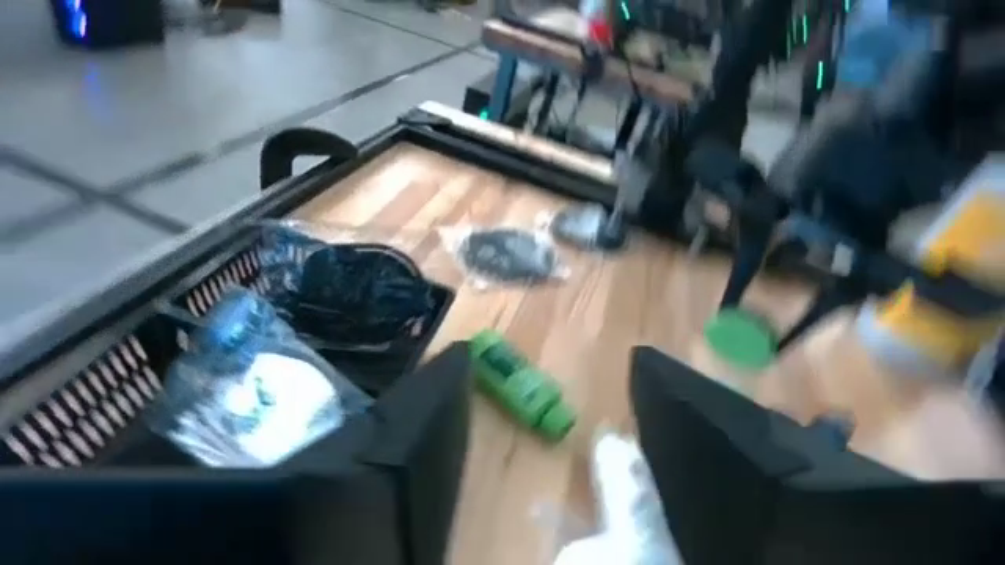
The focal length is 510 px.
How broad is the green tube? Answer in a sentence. The green tube has a width of 3.7cm.
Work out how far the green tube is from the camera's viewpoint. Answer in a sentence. Looking through the camera, the green tube is about 37.0cm away.
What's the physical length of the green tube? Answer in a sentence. End to end, the green tube spans about 9.7cm.
